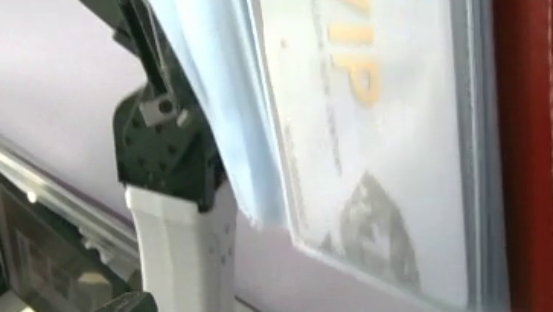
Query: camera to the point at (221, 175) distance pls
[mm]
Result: about 394 millimetres
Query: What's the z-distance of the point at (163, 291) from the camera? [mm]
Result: about 436 millimetres
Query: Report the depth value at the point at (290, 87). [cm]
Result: about 14.3 centimetres
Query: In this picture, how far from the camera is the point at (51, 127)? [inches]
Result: about 31.5 inches
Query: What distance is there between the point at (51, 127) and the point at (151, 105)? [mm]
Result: about 480 millimetres
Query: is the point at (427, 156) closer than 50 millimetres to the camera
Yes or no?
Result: no
